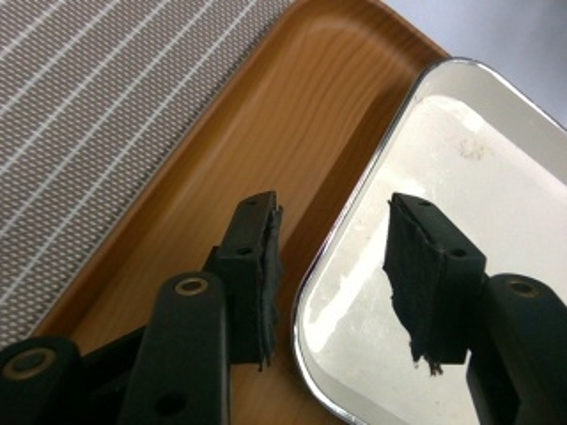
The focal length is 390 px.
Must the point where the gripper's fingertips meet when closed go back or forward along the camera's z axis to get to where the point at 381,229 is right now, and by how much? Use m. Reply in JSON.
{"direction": "forward", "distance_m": 0.043}

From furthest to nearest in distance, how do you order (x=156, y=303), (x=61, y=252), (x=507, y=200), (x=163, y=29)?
(x=507, y=200), (x=163, y=29), (x=61, y=252), (x=156, y=303)

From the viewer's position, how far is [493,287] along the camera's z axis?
2.66 inches

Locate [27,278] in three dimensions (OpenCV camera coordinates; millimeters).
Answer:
(-81, 21, 124)

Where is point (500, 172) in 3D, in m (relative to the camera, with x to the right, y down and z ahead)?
(0.103, -0.019, 0.178)

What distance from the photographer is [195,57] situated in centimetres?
15.3

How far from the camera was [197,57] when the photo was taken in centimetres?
15.3

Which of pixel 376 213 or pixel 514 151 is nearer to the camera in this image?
pixel 376 213

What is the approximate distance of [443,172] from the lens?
0.170 m

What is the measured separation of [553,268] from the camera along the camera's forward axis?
0.177 m

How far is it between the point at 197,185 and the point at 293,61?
0.222ft

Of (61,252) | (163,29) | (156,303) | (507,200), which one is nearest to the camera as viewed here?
(156,303)

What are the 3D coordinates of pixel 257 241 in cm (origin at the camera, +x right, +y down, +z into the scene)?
(-0.5, 0.6, 8.0)

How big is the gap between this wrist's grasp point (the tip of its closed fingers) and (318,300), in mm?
39

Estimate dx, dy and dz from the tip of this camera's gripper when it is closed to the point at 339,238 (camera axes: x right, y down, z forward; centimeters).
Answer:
(0.8, 0.2, 3.4)

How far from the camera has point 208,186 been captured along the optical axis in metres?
0.142

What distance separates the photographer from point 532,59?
20.6cm

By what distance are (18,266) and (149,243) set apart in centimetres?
4.0

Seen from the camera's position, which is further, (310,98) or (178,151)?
(310,98)

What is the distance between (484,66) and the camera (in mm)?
165

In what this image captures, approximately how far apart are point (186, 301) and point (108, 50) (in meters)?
0.118

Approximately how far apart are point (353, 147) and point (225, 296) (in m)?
0.108

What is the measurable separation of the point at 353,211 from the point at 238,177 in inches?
1.83

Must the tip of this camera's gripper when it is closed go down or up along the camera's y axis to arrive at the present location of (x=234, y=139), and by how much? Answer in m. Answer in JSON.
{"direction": "up", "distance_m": 0.036}

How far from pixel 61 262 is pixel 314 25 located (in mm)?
136

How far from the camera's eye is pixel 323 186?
154 millimetres

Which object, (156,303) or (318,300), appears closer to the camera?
(156,303)
